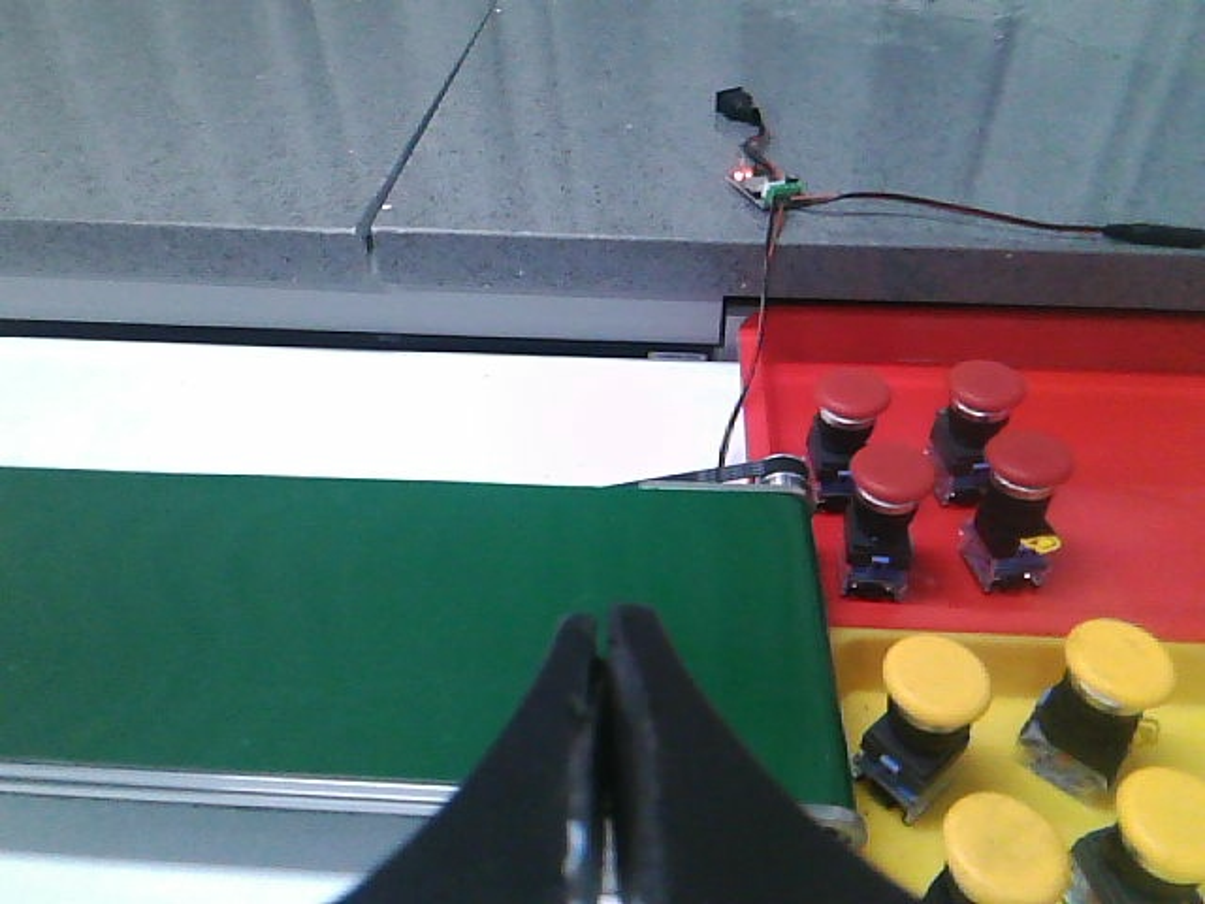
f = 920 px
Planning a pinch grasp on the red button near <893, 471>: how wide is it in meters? 0.035 m wide.
